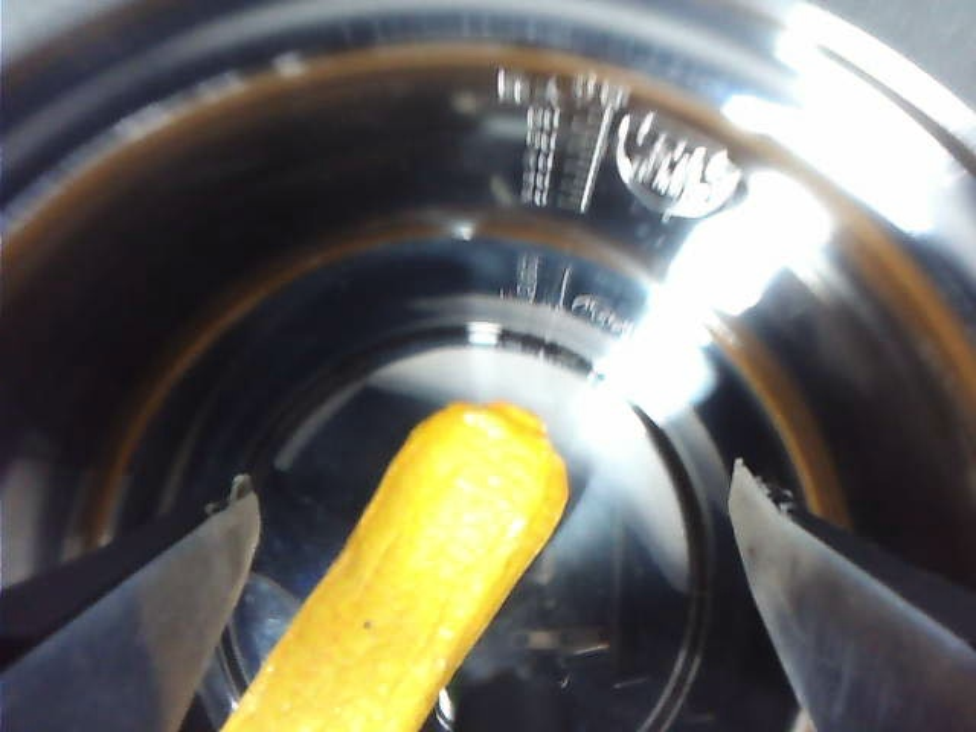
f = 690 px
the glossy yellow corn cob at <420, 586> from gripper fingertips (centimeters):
2.9
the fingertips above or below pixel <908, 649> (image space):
above
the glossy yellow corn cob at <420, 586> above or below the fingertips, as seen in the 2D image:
below
